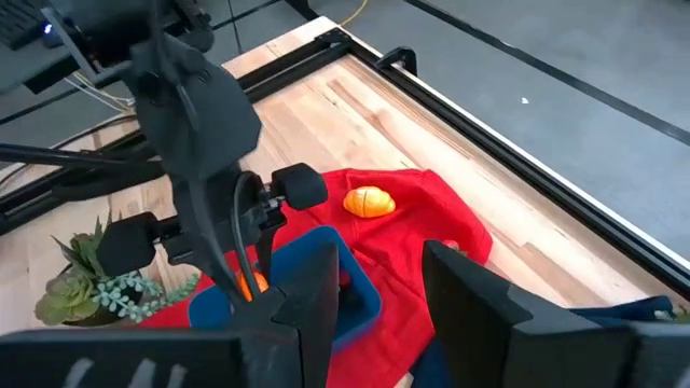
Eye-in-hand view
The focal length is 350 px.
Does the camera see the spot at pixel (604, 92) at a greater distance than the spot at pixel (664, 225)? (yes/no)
Yes
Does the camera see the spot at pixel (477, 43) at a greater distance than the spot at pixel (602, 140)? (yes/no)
Yes
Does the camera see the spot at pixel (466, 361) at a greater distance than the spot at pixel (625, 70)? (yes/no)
No
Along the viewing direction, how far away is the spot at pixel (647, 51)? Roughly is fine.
1.9 metres
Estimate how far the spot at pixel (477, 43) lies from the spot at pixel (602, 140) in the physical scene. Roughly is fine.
1.0 metres
